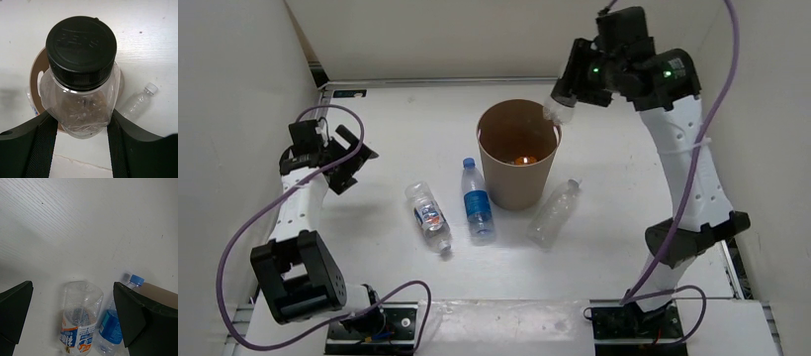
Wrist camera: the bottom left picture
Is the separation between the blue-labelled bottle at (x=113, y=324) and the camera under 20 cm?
No.
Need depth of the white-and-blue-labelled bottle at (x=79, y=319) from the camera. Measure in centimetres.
27.1 cm.
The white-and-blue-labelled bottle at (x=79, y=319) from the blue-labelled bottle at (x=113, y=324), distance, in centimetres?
13.2 cm.
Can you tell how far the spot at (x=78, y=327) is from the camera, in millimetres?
275 mm.
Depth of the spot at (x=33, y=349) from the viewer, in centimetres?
30.3 cm.
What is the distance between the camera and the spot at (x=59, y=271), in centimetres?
28.1 cm.
